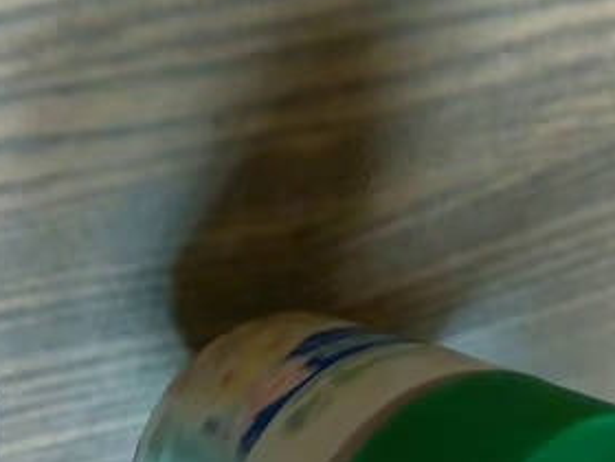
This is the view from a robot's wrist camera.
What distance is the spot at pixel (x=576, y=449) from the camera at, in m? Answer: 0.088 m
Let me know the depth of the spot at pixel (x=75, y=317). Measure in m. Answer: 0.166 m
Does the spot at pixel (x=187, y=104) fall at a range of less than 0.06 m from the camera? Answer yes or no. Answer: no
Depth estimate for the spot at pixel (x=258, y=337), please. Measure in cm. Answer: 15.5 cm
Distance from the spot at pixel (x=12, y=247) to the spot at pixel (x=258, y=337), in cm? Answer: 5.7 cm
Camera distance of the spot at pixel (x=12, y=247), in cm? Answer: 15.8 cm
